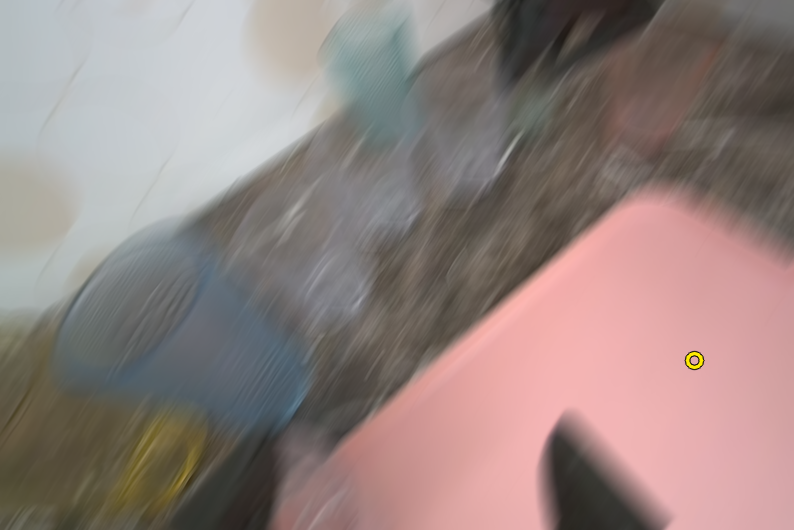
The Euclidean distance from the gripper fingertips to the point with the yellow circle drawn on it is 0.23 m.
